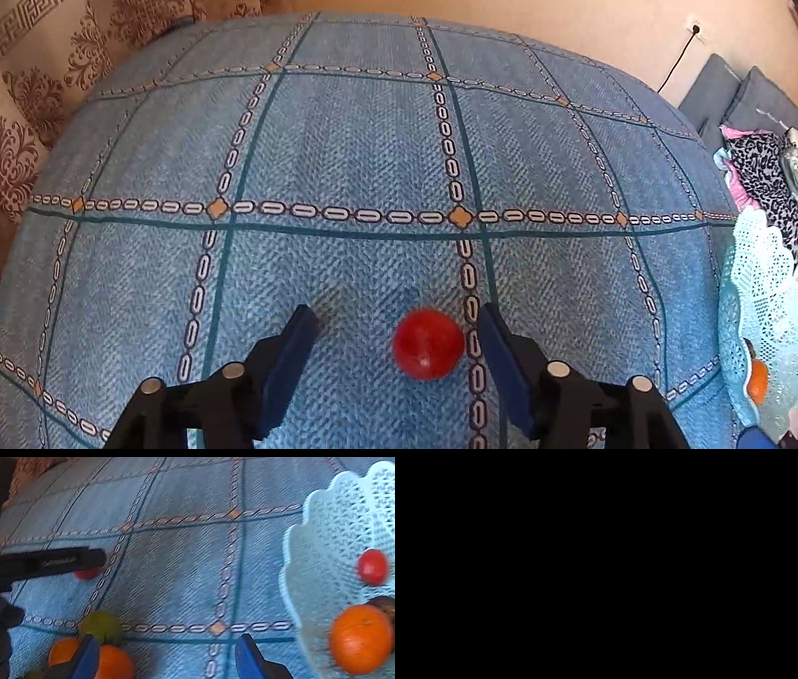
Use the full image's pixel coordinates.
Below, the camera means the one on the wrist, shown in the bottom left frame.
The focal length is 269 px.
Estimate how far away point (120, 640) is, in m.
0.21
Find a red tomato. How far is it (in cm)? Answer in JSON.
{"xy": [372, 566], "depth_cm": 15.1}
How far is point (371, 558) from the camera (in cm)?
15.2
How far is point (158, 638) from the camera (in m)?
0.21
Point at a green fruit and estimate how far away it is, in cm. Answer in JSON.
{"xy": [102, 626], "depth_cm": 20.0}
